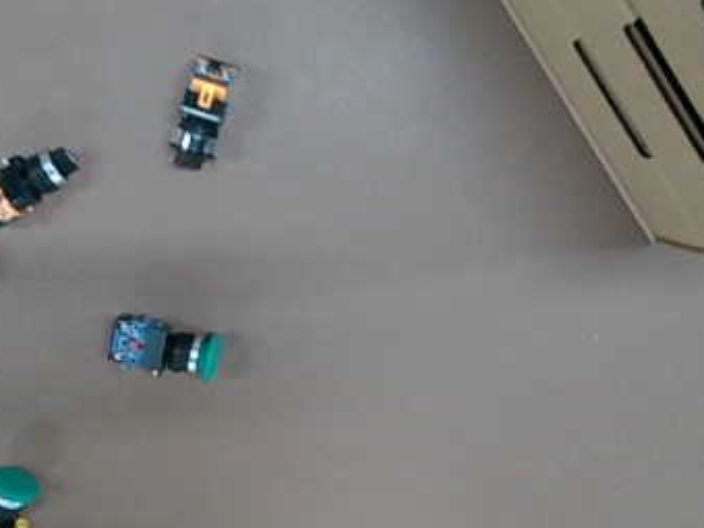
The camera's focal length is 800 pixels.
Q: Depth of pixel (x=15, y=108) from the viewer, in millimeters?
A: It's about 569 mm away.
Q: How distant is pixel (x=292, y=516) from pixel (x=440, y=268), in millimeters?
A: I get 231 mm.
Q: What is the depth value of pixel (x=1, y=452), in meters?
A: About 0.607 m from the camera.
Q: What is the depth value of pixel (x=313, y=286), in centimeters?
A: Around 60.8 cm.
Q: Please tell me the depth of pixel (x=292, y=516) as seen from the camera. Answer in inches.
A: About 25.0 in.
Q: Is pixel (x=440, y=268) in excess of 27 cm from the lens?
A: yes
